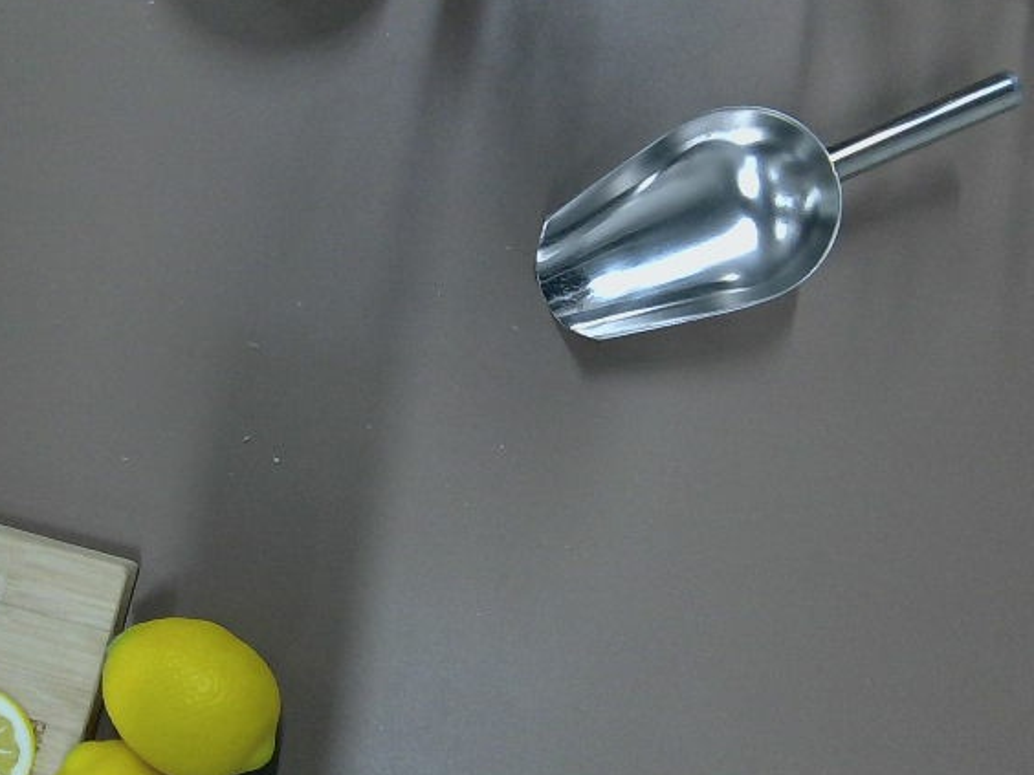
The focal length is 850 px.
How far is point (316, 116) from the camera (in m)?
0.46
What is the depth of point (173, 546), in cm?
44.1
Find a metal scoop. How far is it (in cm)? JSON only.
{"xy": [714, 220], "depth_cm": 42.4}
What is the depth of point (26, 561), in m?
0.42
